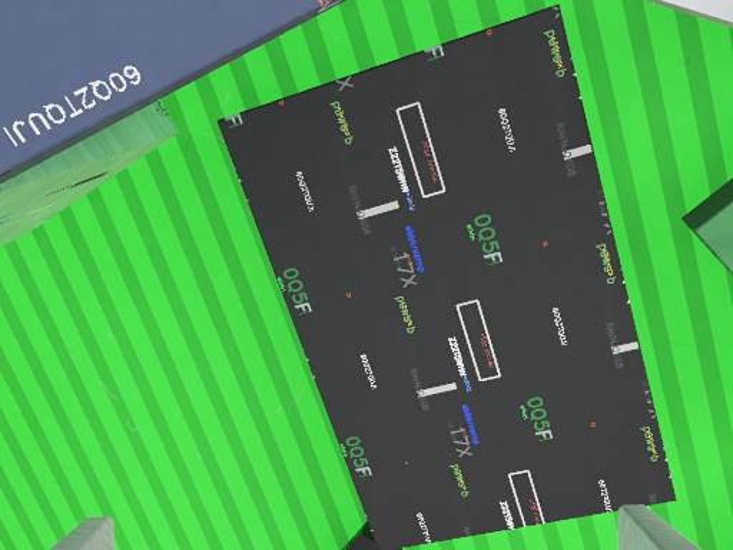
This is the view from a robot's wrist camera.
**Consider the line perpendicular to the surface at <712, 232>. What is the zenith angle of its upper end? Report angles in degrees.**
~0°

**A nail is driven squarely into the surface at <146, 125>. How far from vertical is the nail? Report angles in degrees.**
~90°

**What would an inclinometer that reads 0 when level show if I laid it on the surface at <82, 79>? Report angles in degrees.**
~42°

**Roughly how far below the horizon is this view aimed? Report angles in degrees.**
~70°

